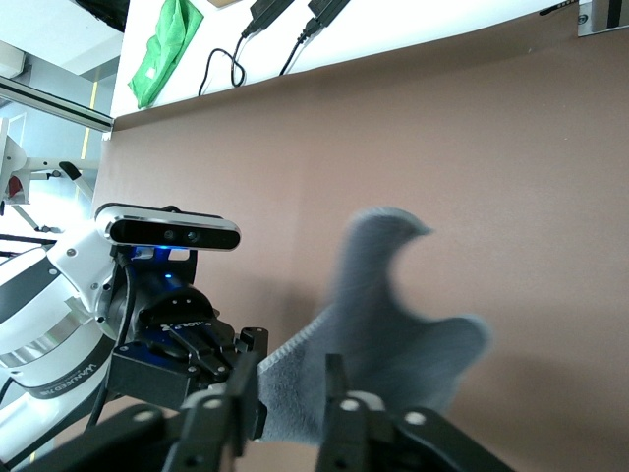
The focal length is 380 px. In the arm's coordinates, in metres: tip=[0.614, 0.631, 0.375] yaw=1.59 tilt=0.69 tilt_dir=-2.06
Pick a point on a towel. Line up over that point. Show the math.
Towel: at (393, 325)
Where the gripper would land: (356, 361)
Offset right in the picture ≈ 0.020 m
Offset up in the picture ≈ 0.019 m
Picture right, in the arm's axes = (cos(yaw), sin(yaw)) = (cos(1.59), sin(1.59)) = (-0.019, 1.000)
Picture up, in the arm's axes = (-sin(yaw), cos(yaw)) = (-1.000, -0.019)
Move = offset right * picture right + offset up * picture up = 0.020 * (-0.019, 1.000) + 0.019 * (-1.000, -0.019) = (-0.019, 0.020) m
New position = tip + move = (0.614, 0.631) + (-0.019, 0.020) = (0.595, 0.651) m
Distance to move = sqrt((-0.019)^2 + 0.020^2) = 0.028 m
Lined up to begin with (within 0.02 m)? 0.028 >= 0.02, so no
